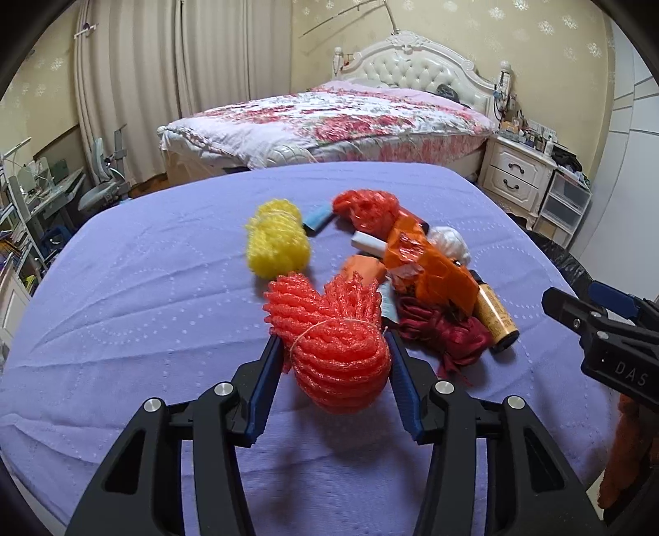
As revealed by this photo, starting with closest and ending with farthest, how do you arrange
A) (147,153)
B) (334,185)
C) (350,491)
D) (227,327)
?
(350,491), (227,327), (334,185), (147,153)

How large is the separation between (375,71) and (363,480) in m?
2.793

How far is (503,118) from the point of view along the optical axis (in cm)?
133.9

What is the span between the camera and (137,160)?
175.8 cm

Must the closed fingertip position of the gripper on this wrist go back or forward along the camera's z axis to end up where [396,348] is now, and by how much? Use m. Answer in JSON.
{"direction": "back", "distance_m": 0.032}

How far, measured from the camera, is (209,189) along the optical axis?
0.345m

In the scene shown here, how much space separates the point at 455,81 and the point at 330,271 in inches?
88.93

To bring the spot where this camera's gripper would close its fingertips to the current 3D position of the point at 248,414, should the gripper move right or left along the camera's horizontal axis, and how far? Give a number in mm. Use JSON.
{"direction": "left", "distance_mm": 25}

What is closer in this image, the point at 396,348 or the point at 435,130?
the point at 396,348

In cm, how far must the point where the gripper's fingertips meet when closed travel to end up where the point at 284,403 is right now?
4.9

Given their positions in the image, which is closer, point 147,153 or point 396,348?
point 396,348

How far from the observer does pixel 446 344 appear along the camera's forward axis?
0.146 metres

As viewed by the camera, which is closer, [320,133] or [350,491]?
[350,491]

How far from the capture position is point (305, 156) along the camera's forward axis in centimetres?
46.4

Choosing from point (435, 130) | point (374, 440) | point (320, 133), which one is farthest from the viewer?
point (435, 130)

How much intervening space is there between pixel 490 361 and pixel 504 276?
102 millimetres

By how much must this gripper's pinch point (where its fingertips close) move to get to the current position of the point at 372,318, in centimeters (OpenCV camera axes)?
(1.8, -1.7, -2.1)

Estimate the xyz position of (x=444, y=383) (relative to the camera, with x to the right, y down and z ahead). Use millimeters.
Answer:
(37, 36, 74)

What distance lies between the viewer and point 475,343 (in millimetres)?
134

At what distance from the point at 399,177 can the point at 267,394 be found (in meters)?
0.363

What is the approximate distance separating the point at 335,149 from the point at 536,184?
1525 mm

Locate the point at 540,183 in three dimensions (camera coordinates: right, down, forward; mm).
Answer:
(1387, -623, 1169)

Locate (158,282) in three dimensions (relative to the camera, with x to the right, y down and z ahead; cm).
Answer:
(-17.0, 0.5, 20.4)

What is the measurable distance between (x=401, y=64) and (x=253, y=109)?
1625 mm

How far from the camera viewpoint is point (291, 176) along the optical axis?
36.1 centimetres

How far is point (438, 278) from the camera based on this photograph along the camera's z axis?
15.2 cm

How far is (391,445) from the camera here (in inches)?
4.55
